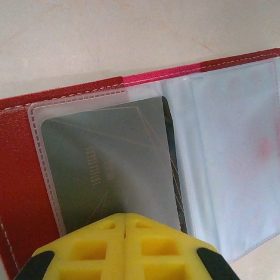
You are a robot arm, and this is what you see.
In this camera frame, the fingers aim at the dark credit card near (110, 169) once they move up.
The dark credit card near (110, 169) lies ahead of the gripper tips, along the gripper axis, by 8 mm.
